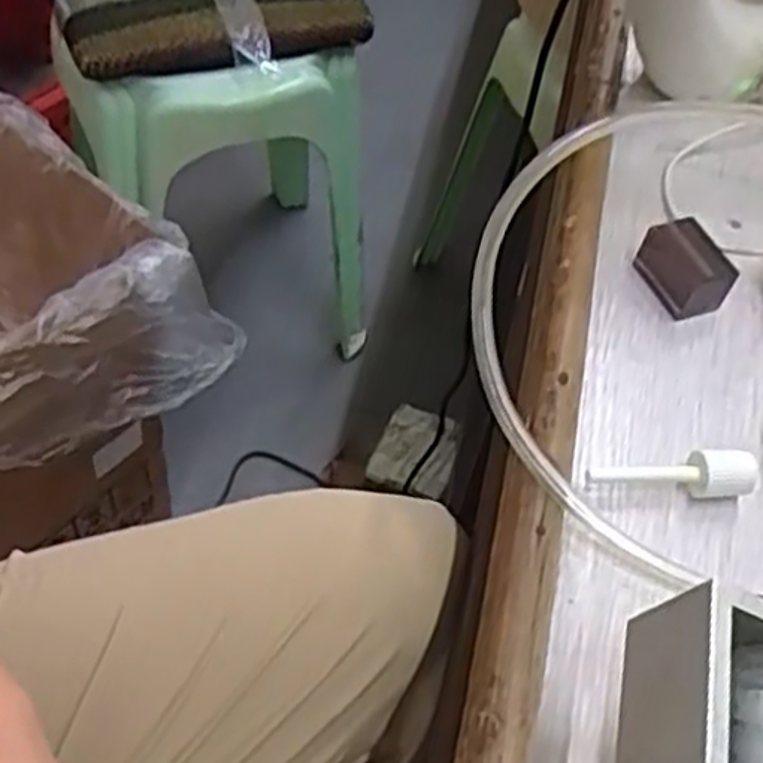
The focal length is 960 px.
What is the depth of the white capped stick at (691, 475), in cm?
37.6
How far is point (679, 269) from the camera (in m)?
0.422
